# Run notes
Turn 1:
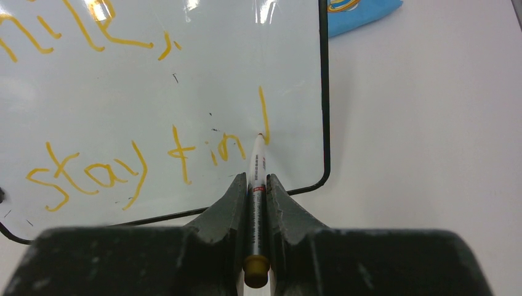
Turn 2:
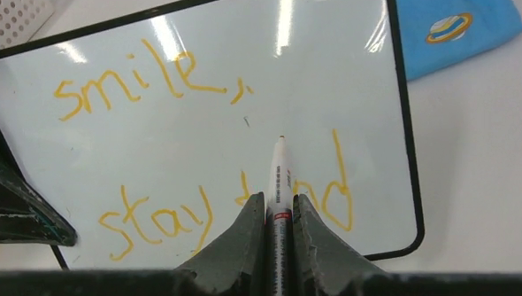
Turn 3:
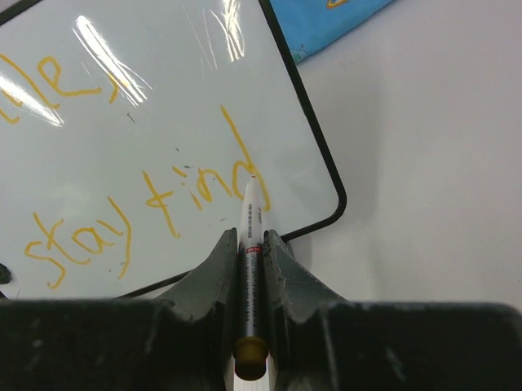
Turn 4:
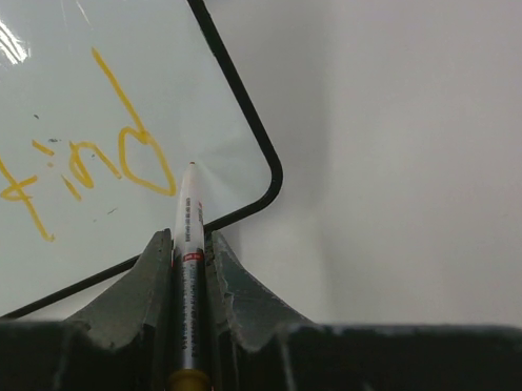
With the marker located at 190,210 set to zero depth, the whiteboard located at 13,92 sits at 39 millimetres.
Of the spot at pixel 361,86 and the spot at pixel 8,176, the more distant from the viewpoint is the spot at pixel 361,86.
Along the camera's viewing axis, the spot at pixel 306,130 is 299 millimetres out.
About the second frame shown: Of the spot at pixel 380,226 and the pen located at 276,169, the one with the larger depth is the spot at pixel 380,226.
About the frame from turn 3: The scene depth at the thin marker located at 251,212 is 166 millimetres.
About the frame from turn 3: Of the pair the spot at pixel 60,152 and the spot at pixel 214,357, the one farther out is the spot at pixel 60,152.
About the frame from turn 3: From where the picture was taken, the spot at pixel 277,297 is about 80 millimetres away.
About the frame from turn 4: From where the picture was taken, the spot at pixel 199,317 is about 99 millimetres away.
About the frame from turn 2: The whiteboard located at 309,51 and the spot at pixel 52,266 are 331 millimetres apart.
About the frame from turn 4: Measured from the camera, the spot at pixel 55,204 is 231 millimetres away.
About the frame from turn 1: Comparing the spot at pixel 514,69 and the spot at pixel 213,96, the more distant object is the spot at pixel 514,69.
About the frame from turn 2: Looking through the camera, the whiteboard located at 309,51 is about 251 millimetres away.
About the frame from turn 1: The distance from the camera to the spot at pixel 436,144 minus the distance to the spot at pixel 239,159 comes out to 78 millimetres.
